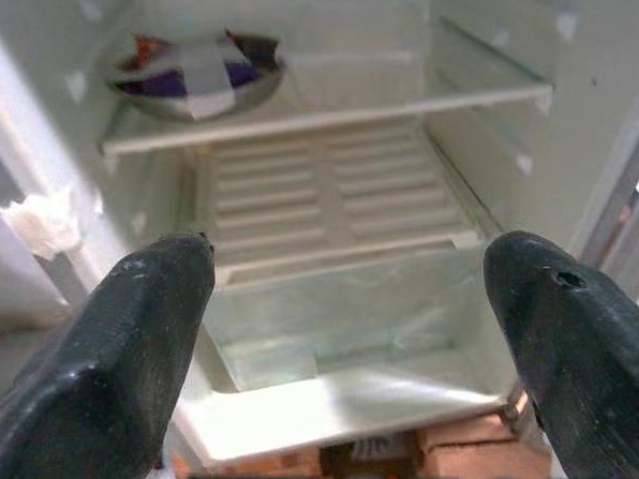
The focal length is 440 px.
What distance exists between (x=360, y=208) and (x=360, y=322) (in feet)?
0.506

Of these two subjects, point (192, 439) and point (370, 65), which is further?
point (192, 439)

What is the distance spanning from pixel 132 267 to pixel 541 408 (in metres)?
0.079

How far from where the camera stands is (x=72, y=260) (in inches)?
11.45

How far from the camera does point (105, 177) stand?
341 mm

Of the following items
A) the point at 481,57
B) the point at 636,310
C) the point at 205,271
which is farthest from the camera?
the point at 481,57

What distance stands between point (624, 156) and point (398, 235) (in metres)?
0.221

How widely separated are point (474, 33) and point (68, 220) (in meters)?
0.453

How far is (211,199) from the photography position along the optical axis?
545mm

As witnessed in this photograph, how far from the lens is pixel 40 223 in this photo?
0.264 meters

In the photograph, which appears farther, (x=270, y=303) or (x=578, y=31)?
(x=270, y=303)

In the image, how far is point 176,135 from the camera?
0.351m

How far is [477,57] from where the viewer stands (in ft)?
1.601

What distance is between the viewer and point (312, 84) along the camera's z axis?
356 mm

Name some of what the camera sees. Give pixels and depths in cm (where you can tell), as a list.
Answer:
- frosted crisper drawer [331,319]: 55.3 cm
- white wire shelf [331,108]

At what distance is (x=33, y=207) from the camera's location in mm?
258

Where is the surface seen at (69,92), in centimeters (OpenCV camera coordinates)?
(-17.2, -10.1, 29.8)

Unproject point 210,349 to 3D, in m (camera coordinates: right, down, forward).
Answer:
(-0.134, 0.135, 0.539)
